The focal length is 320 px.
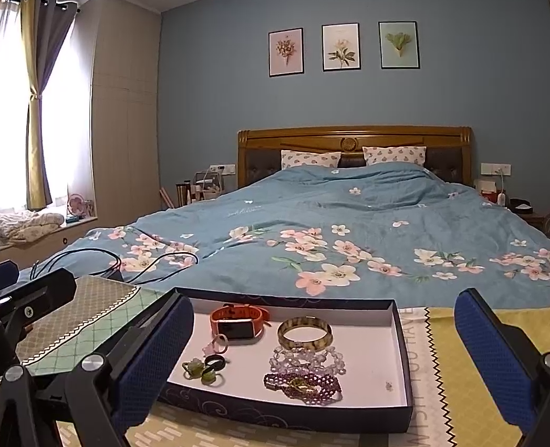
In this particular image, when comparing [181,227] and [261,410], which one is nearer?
[261,410]

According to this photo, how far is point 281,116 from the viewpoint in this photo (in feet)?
8.183

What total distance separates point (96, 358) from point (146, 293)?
45.5 centimetres

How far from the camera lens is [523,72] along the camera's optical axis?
1.717 meters

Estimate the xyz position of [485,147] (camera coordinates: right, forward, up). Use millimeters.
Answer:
(1552, 1982, 561)

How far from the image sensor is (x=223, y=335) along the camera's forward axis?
35.9cm

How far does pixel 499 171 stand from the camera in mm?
1977

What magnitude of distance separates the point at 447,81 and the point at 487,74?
34.1 centimetres

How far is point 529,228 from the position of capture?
930 mm

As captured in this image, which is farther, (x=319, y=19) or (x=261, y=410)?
(x=319, y=19)

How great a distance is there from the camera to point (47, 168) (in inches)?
84.21

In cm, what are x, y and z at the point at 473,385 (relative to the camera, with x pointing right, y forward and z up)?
(17.7, 23.1, -15.6)

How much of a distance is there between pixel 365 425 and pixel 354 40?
255.7 centimetres

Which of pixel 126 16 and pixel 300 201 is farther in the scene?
pixel 126 16

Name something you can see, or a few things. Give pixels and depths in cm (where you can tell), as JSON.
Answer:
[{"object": "clear beads", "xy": [308, 360]}, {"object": "purple beads", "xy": [303, 386], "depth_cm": 27.5}]

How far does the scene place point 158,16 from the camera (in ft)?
8.675

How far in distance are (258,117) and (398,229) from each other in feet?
5.975

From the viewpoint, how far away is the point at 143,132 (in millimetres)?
2770
